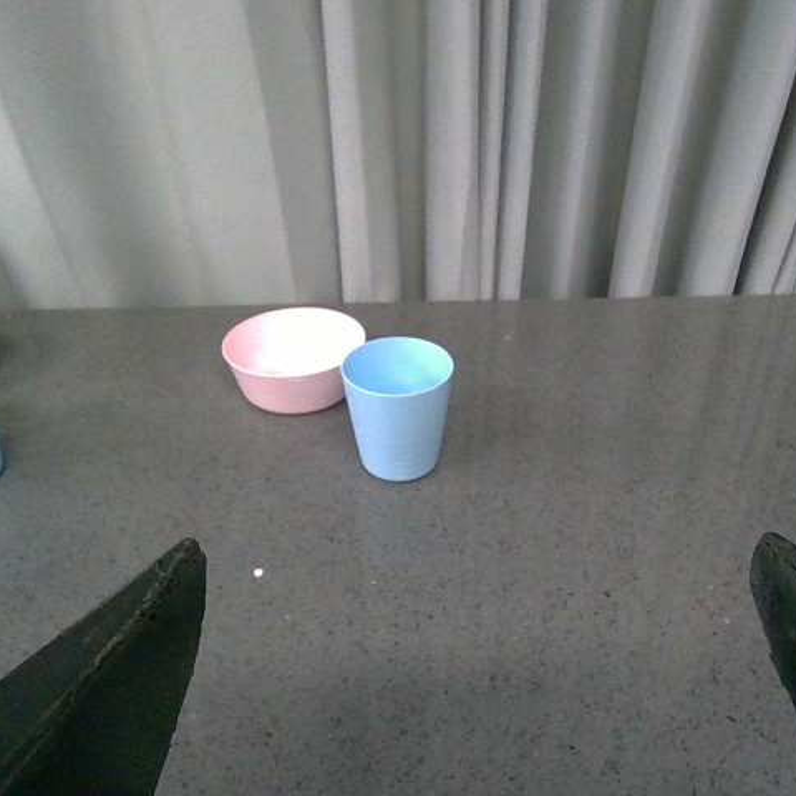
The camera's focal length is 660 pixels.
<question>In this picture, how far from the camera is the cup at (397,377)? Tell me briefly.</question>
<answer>The depth is 0.491 m.</answer>
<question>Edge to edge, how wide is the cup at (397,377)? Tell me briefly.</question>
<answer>I'd say 0.065 m.</answer>
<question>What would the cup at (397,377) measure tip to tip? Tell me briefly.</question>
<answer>About 0.103 m, I think.</answer>
